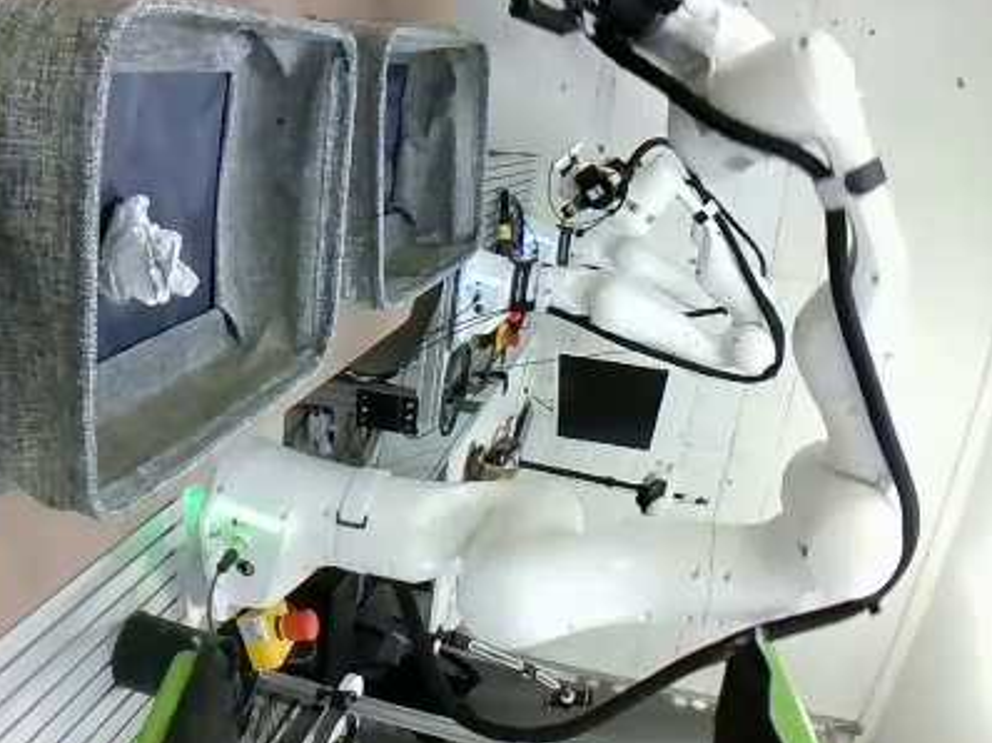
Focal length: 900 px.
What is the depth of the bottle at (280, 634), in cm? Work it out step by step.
Real size ≈ 9.1 cm
Endpoints: (246, 646), (317, 623)
Size in pixels = sqrt((317 - 246)^2 + (646 - 623)^2) = 75 px
Distance = focal length * real size / size in pixels = 900 * 9.1 / 75 = 109.2 cm
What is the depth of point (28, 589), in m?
0.45
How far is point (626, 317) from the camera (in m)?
1.97
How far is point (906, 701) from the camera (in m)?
3.47
